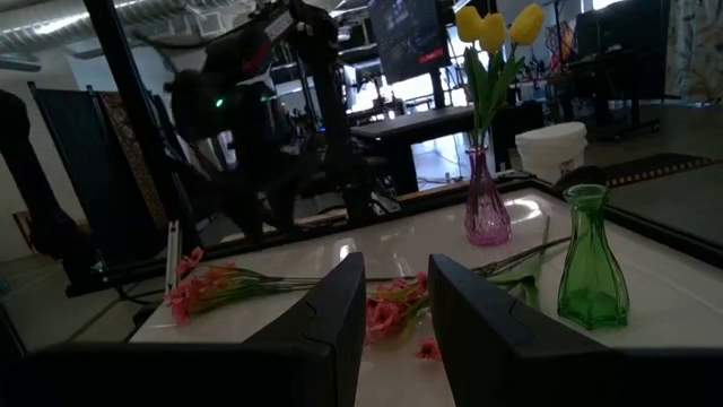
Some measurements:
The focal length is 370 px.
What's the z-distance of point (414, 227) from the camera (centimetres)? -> 68.8 cm
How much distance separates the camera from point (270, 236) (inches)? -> 30.9 in
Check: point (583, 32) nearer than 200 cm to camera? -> no
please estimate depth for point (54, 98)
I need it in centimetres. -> 277.8 cm
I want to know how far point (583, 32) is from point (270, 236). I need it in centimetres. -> 515.1 cm
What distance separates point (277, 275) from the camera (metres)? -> 0.621 m
